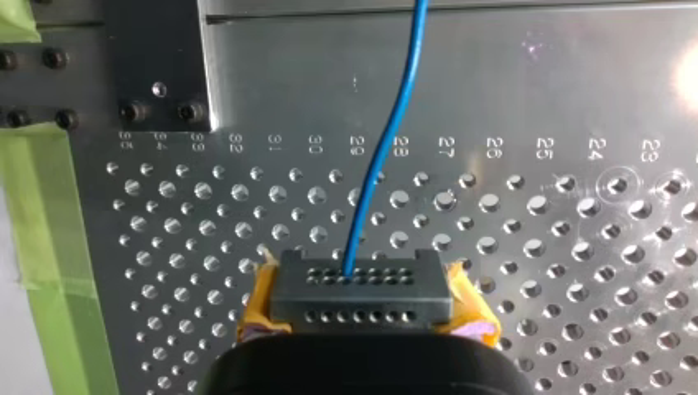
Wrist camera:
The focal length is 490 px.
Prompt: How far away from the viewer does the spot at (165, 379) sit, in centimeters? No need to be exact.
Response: 30 cm.

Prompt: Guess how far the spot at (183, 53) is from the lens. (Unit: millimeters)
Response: 227 mm.

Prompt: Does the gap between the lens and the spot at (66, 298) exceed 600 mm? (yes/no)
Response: No.

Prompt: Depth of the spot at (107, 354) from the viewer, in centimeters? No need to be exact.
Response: 30 cm.

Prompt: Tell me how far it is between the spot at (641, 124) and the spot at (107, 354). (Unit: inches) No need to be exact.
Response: 12 in.

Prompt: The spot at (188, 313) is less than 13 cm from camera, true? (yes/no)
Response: No.

